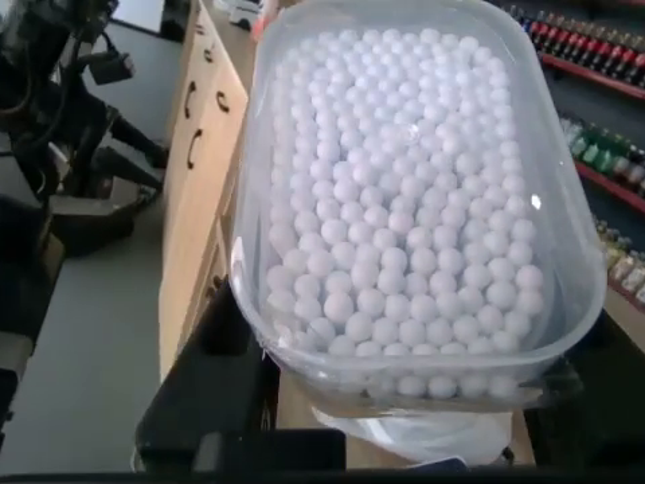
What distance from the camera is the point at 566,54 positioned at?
221.3 centimetres

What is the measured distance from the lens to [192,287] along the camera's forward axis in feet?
3.633

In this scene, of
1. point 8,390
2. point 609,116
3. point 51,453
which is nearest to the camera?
point 8,390

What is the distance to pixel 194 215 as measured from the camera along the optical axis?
119.3 cm

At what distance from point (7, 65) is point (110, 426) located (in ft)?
3.639

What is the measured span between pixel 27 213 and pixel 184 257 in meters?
0.732

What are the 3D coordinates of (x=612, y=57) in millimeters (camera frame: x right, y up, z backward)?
(1395, 890, -2002)

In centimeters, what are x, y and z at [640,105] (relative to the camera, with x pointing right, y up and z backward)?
(144.9, 62.2, -188.8)

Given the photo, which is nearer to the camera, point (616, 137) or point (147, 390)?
point (147, 390)

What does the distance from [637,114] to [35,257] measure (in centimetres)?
231.6

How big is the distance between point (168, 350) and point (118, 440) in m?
0.269

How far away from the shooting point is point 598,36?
207.6 centimetres

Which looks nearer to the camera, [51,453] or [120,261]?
[51,453]

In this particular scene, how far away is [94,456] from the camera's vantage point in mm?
1183

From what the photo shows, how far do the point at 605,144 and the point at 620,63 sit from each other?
1.249 ft

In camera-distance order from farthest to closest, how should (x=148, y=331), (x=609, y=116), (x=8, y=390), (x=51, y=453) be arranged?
(x=609, y=116), (x=148, y=331), (x=51, y=453), (x=8, y=390)

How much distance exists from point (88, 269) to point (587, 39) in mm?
2554

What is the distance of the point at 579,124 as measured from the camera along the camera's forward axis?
2.131 m

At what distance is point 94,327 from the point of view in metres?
1.539

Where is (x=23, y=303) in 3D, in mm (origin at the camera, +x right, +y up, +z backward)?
(-333, -68, -506)

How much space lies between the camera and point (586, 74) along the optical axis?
2.073 m

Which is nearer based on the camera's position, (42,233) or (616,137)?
(42,233)

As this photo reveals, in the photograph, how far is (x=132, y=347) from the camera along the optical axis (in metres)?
1.518
